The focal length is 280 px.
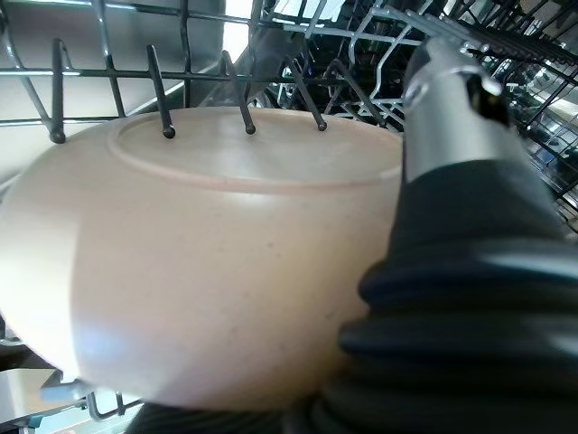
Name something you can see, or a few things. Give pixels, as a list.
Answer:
- beige plate (207,262)
- rack tines (240,105)

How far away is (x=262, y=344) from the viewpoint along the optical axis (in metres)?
0.059
